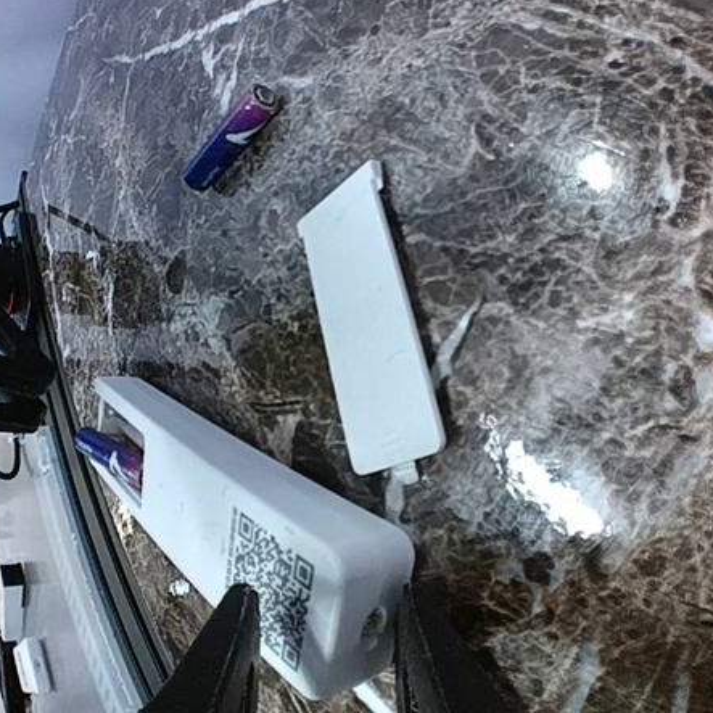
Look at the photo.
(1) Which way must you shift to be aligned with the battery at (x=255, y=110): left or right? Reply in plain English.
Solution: Going by the photo, left.
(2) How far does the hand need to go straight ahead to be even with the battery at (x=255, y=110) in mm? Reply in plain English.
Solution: The battery at (x=255, y=110) is 93 mm ahead.
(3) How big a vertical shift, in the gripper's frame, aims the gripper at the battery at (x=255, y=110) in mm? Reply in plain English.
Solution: That's 80 mm up, gripper frame.
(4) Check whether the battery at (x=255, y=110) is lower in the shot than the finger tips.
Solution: No.
